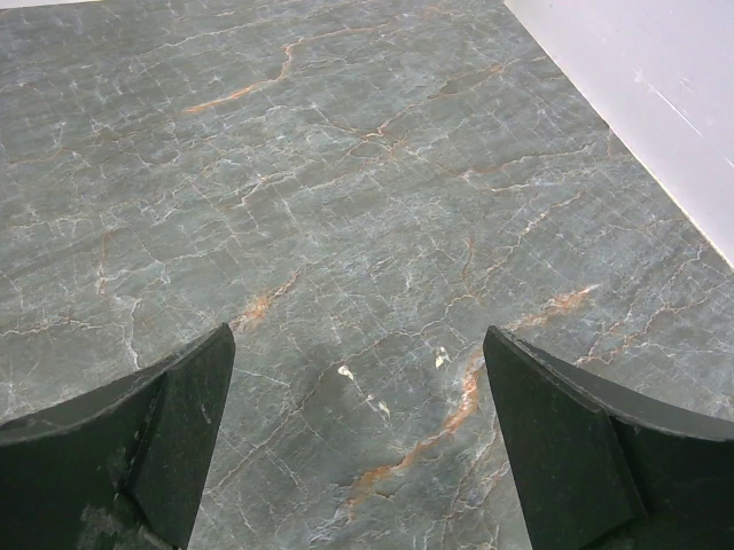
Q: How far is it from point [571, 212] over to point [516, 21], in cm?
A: 22.3 cm
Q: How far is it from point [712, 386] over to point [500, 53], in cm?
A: 28.7 cm
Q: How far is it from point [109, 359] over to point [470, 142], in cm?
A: 25.2 cm
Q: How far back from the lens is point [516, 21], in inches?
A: 15.5 in
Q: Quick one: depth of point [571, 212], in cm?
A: 27.5 cm
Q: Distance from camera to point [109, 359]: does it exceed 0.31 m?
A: nope
